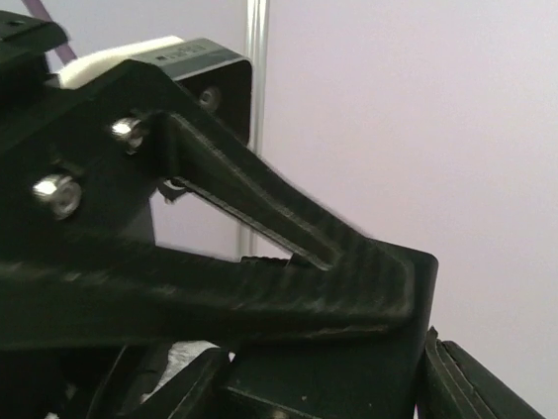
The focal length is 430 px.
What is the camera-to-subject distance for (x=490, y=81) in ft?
1.691

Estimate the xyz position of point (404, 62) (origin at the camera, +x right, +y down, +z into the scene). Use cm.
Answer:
(17.9, -20.8, 59.1)

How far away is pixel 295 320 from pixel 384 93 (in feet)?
1.957

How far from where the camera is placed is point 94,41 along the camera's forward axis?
58.1 cm

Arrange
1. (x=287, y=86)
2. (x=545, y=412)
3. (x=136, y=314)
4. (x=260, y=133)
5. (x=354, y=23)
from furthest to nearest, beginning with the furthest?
(x=260, y=133)
(x=287, y=86)
(x=354, y=23)
(x=545, y=412)
(x=136, y=314)

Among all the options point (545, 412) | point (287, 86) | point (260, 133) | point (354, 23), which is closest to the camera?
point (545, 412)

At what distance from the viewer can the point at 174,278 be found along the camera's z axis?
68mm

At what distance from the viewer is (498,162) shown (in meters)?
0.521

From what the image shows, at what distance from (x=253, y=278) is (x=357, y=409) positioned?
0.028 m

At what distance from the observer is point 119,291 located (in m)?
0.065

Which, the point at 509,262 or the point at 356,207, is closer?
the point at 509,262

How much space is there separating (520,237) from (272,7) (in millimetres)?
548

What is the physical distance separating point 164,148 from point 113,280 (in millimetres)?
41

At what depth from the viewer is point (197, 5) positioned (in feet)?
2.246

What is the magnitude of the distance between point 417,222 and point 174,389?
22.91 inches

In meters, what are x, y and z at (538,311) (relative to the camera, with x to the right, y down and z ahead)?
(0.334, 0.131, 0.510)

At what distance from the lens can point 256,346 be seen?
0.080 m

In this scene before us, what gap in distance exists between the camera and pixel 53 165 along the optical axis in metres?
0.075

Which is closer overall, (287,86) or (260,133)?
(287,86)

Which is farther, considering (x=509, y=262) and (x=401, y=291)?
(x=509, y=262)

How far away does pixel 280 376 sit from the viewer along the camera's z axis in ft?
0.247

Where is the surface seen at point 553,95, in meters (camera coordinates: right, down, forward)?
(0.323, -0.134, 0.469)

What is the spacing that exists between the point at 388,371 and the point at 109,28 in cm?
63.2
